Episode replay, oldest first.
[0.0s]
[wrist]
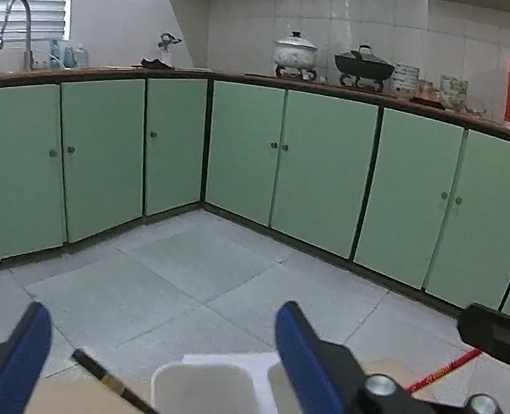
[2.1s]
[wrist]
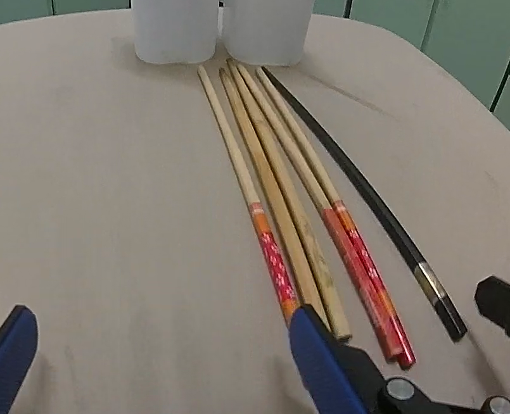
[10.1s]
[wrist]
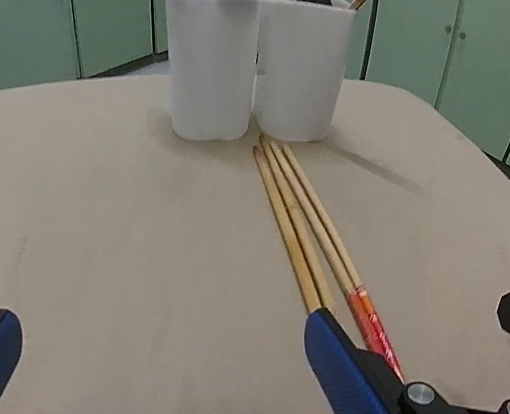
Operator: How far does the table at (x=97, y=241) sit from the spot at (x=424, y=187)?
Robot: About 0.25 metres.
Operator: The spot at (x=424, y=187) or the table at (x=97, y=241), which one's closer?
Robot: The table at (x=97, y=241) is nearer the lens.
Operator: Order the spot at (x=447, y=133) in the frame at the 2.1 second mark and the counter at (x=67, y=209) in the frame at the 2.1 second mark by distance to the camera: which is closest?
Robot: The counter at (x=67, y=209) in the frame at the 2.1 second mark is in front.
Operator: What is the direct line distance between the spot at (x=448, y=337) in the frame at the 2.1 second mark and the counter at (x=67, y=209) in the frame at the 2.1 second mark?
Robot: Close to 0.18 metres.
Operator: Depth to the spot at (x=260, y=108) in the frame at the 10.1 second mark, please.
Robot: That's 0.32 metres.
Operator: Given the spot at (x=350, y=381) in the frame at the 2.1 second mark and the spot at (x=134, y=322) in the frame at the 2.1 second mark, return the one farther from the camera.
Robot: The spot at (x=134, y=322) in the frame at the 2.1 second mark lies farther out.
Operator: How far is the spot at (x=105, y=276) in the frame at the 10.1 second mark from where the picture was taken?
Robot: Approximately 0.19 metres.
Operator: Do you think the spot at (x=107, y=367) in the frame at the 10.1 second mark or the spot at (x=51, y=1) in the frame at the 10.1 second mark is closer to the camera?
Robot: Going with the spot at (x=107, y=367) in the frame at the 10.1 second mark.
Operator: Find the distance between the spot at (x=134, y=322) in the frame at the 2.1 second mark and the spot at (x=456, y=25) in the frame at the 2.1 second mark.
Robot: Roughly 1.59 metres in a straight line.
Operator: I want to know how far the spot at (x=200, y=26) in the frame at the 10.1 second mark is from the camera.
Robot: Around 0.25 metres.
